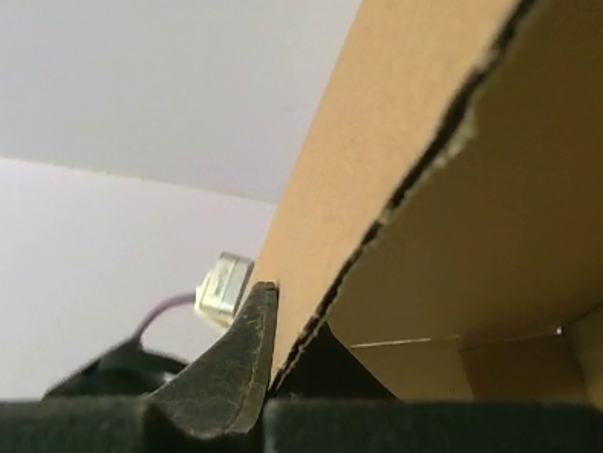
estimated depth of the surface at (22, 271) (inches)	31
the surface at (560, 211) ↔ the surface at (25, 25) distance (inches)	25
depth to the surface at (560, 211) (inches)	7
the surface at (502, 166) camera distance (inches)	6
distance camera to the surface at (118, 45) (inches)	26
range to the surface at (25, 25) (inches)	26
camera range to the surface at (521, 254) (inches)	8
